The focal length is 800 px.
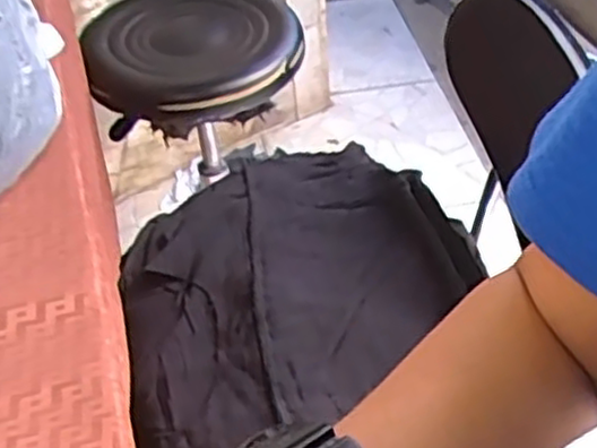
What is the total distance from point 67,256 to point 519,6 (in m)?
0.44

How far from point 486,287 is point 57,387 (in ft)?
0.95

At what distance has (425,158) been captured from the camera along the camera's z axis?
165.5 cm

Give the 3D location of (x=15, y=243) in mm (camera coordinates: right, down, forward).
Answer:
(-220, 16, 620)

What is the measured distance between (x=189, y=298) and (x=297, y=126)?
1.06 metres

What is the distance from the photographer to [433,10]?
2080 millimetres

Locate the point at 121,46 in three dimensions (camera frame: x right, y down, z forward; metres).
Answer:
(-0.247, -0.246, 1.128)

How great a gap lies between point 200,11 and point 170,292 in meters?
0.59

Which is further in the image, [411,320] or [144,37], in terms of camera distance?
[144,37]

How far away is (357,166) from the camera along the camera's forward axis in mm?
845

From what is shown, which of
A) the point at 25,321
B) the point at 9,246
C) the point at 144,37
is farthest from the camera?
the point at 144,37

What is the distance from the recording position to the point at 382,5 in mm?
2092

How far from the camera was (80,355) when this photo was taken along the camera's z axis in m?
0.53

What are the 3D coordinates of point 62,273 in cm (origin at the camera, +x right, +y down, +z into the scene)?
(-17.4, 3.7, 58.8)

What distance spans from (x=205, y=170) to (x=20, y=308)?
0.74m

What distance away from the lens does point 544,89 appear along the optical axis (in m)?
0.73

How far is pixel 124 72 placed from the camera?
3.495 feet

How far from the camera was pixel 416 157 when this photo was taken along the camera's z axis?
1.66 meters

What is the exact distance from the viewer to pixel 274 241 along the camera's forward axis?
735mm

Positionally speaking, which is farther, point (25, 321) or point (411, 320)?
point (411, 320)

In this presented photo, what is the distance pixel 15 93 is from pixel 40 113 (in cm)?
3.7

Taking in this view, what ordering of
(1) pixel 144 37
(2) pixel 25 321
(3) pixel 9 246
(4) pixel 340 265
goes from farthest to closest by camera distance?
(1) pixel 144 37, (4) pixel 340 265, (3) pixel 9 246, (2) pixel 25 321
